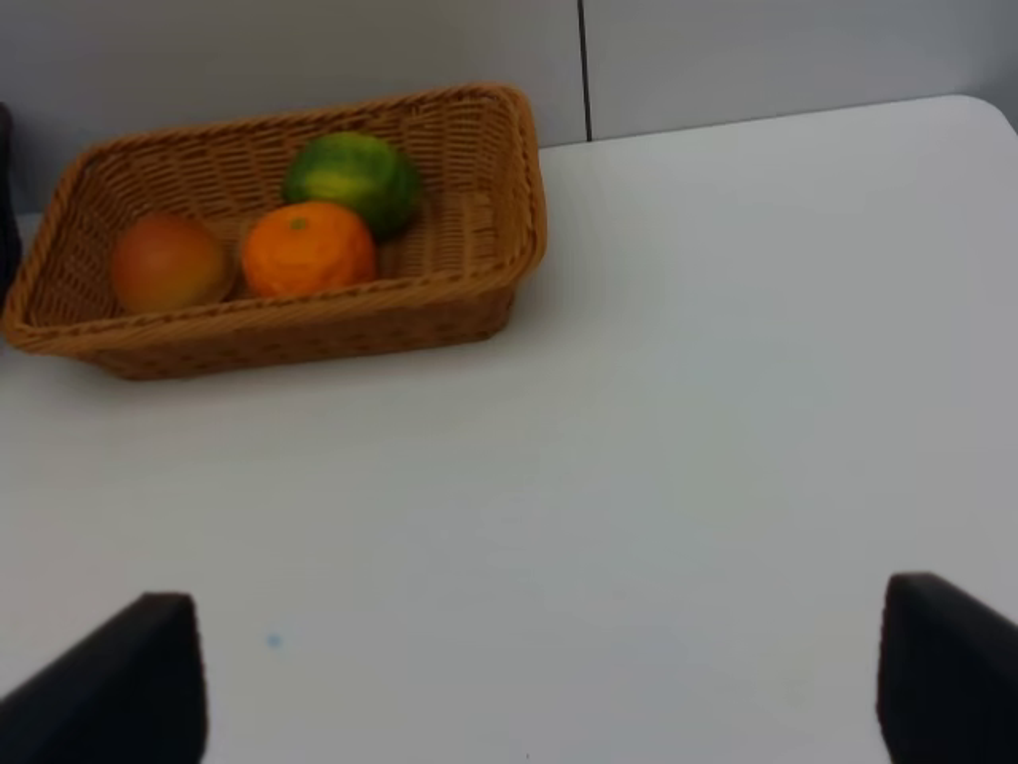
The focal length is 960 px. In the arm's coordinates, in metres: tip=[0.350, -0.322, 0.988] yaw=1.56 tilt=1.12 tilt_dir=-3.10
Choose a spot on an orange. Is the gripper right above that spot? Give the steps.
Orange: at (309, 247)
Spot straight below the gripper: below the image
Error right in the image: about -0.133 m
Error up in the image: about 0.345 m
Image right, in the arm's axes = (cos(yaw), sin(yaw)) = (cos(1.56), sin(1.56)) = (0.011, 1.000)
Image up, in the arm's axes = (-sin(yaw), cos(yaw)) = (-1.000, 0.011)
Move = error right * image right + error up * image up = -0.133 * (0.011, 1.000) + 0.345 * (-1.000, 0.011) = (-0.346, -0.129) m
Goal = tip + move = (0.350, -0.322) + (-0.346, -0.129) = (0.004, -0.451) m
Distance to move = sqrt((-0.346)^2 + (-0.129)^2) = 0.369 m
Lined up (within 0.02 m)? 0.369 >= 0.02, so no
